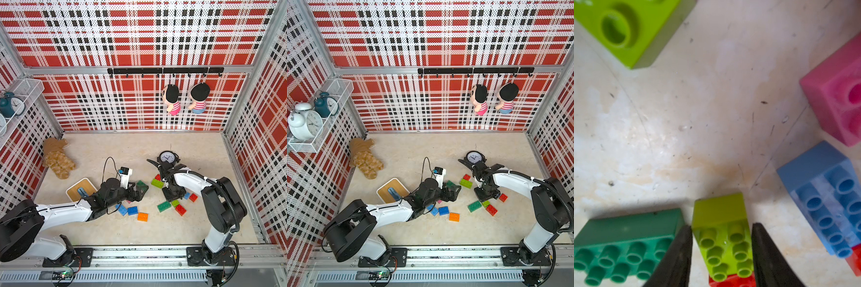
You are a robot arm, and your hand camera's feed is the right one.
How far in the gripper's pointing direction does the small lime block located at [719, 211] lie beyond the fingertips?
0.7 cm

